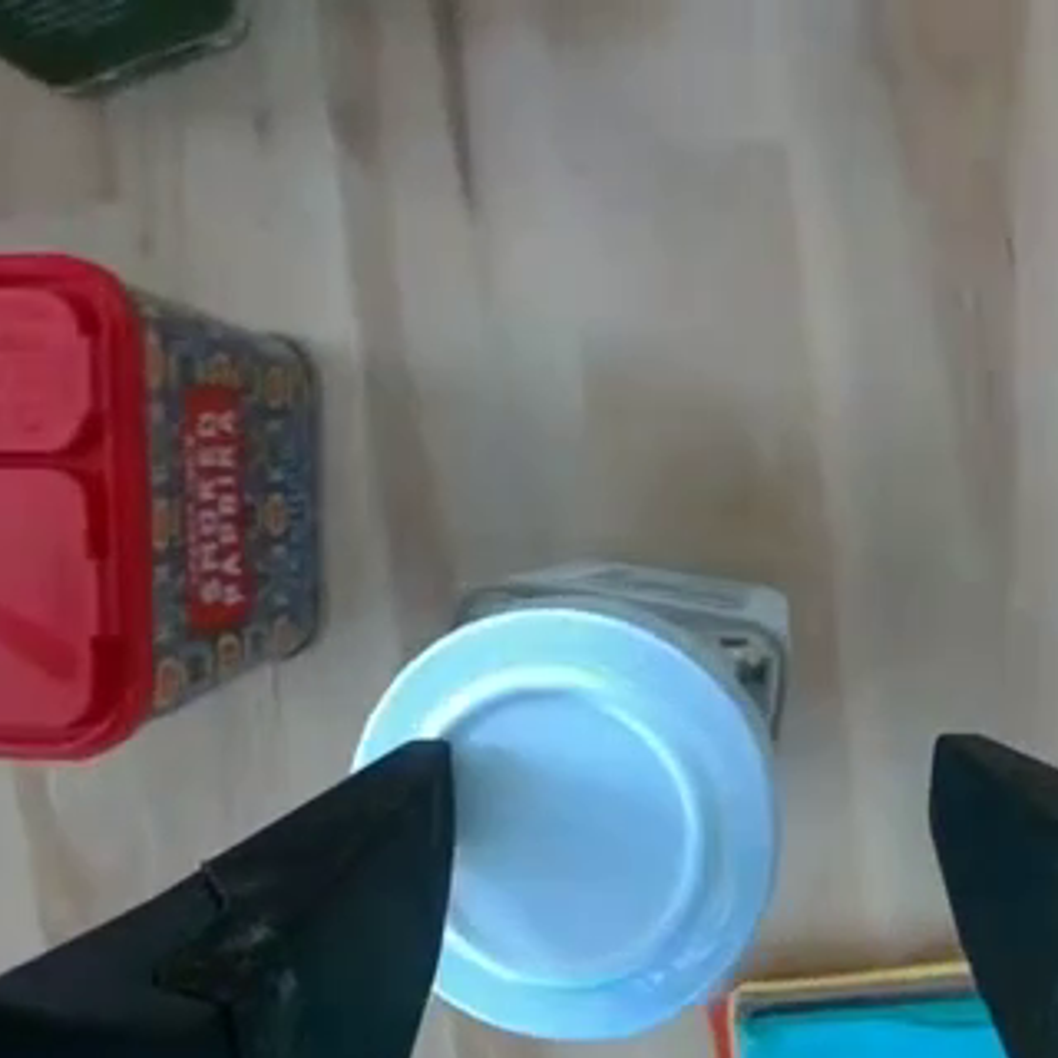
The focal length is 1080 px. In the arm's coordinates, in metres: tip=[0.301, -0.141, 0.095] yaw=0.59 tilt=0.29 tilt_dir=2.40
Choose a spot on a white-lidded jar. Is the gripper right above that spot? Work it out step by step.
White-lidded jar: at (573, 838)
Where the gripper would land: (681, 791)
Error right in the image: about -0.011 m
Error up in the image: about -0.004 m
Image right, in the arm's axes = (cos(yaw), sin(yaw)) = (cos(0.59), sin(0.59)) = (0.831, 0.556)
Image up, in the arm's axes = (-sin(yaw), cos(yaw)) = (-0.556, 0.831)
Move = error right * image right + error up * image up = -0.011 * (0.831, 0.556) + (-0.004) * (-0.556, 0.831) = (-0.007, -0.009) m
New position = tip + move = (0.301, -0.141) + (-0.007, -0.009) = (0.294, -0.150) m
Length of the move = sqrt((-0.007)^2 + (-0.009)^2) = 0.011 m
Lined up (within 0.02 m)? 0.011 < 0.02, so yes
